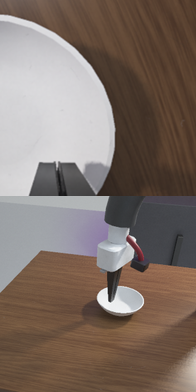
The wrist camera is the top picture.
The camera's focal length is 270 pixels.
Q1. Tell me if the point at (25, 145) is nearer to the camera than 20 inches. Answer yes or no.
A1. Yes

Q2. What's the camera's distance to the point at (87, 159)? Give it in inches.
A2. 6.6 inches

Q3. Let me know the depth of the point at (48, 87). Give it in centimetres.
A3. 16.9 centimetres

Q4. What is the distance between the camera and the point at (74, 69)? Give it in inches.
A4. 5.8 inches

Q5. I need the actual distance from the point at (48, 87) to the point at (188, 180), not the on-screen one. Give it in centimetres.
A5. 14.4 centimetres

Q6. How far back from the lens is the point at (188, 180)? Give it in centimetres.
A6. 21.8 centimetres

